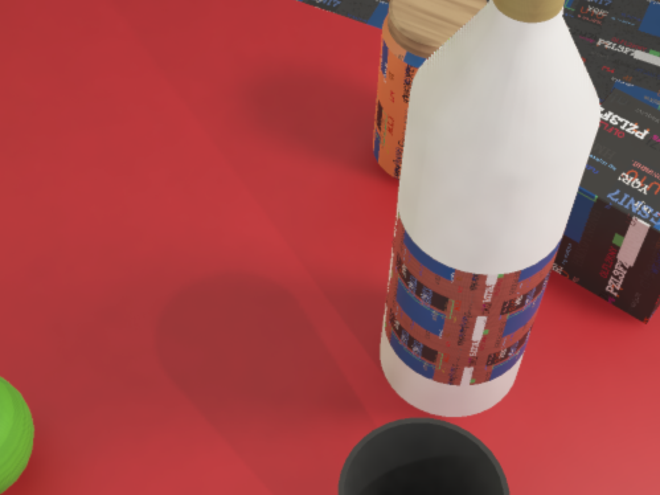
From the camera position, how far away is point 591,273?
72.1cm

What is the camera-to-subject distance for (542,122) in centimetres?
48.2

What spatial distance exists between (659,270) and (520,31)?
27.0cm

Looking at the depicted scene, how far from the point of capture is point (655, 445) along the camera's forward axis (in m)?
0.672

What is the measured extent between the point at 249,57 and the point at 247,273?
0.655 feet

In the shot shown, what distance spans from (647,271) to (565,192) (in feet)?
0.633

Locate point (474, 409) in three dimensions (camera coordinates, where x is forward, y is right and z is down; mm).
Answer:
(676, 88, 99)

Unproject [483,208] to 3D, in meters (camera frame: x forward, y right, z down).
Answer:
(0.512, 0.071, -0.018)

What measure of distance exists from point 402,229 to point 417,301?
0.150ft

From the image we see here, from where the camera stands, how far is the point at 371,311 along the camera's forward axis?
2.373 ft

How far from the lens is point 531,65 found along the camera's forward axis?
0.469 metres

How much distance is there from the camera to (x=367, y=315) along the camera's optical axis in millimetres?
721

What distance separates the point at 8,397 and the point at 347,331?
21.5 centimetres

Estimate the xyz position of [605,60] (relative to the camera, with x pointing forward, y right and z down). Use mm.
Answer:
(1996, 491, -334)

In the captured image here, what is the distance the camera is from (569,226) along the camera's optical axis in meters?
0.705

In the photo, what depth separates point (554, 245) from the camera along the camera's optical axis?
562mm

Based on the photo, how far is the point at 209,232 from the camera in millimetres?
758
